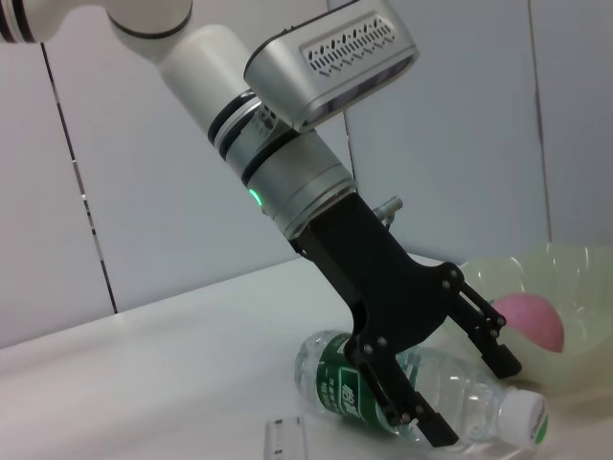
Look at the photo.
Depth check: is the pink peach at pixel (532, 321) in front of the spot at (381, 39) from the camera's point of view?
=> No
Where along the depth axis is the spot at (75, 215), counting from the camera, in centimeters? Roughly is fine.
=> Roughly 77 centimeters
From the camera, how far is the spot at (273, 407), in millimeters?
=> Roughly 477 millimeters
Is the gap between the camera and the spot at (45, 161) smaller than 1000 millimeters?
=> Yes
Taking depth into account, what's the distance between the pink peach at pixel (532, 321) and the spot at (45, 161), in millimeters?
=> Roughly 614 millimeters
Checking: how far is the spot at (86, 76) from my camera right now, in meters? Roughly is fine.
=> Roughly 0.76 meters
